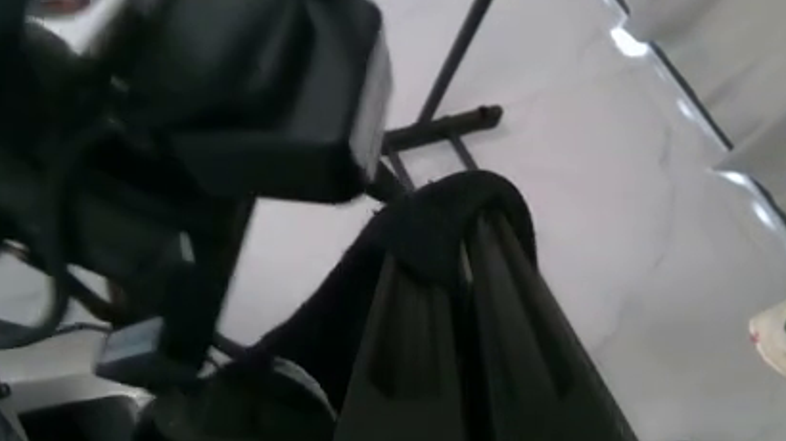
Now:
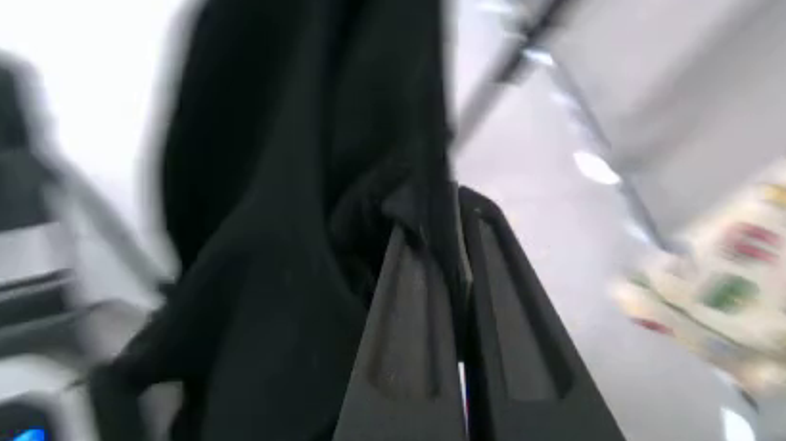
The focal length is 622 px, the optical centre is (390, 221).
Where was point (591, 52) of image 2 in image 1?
out of view
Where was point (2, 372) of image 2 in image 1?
out of view
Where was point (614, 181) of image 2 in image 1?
[643, 51]
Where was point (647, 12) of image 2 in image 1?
out of view
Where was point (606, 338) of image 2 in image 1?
[667, 238]
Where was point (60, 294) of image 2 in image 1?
out of view
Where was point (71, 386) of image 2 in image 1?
out of view
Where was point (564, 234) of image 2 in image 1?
[603, 127]
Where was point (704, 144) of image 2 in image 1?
out of view
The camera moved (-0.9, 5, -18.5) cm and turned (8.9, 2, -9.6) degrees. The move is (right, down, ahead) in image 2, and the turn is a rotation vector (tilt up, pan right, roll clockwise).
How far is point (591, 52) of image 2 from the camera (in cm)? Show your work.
Same point in image 1: out of view, so can't triangulate
Estimated depth ~ 186.5 cm
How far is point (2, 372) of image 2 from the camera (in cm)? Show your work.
Same point in image 1: out of view, so can't triangulate
Estimated depth ~ 51.1 cm
